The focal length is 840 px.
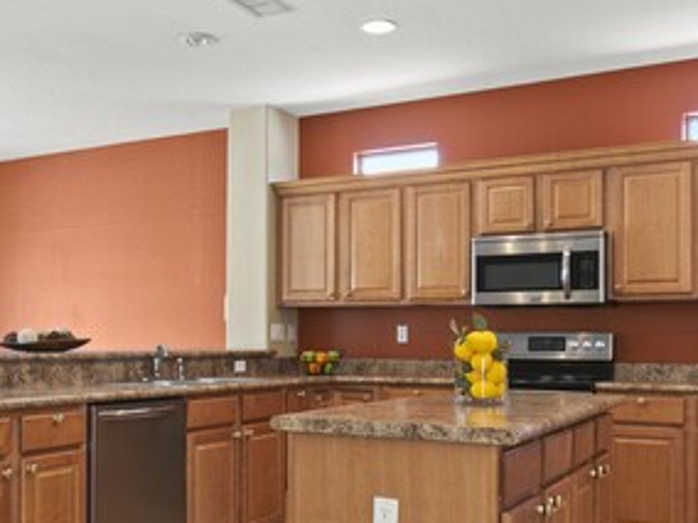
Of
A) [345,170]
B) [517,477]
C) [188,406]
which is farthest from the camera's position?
[345,170]

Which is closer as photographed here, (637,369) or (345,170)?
(637,369)

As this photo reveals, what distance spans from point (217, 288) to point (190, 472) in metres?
2.65

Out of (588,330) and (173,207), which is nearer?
(588,330)

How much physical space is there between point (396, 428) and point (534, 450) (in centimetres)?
46

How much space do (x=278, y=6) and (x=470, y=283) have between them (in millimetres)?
2005

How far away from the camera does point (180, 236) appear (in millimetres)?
6687

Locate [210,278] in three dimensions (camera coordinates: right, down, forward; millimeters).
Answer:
(-1085, 143, 6510)

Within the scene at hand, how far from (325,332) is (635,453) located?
2.39 meters

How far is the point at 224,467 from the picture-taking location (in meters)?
4.22

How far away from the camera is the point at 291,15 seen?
14.6 feet

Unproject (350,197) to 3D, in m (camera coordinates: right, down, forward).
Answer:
(0.00, -0.41, 5.70)

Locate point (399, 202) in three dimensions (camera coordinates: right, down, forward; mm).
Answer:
(317, -366, 5522)

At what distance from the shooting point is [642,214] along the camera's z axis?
4.80 meters

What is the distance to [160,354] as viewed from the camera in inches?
184

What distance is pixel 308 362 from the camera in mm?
5778

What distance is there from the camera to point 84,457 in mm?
3318

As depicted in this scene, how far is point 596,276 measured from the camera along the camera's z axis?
4808mm

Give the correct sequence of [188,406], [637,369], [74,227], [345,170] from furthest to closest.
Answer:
[74,227], [345,170], [637,369], [188,406]

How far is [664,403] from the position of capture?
4400mm

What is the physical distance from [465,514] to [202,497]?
2.22 m

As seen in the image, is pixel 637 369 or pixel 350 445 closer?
pixel 350 445

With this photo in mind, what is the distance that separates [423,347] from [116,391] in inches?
103
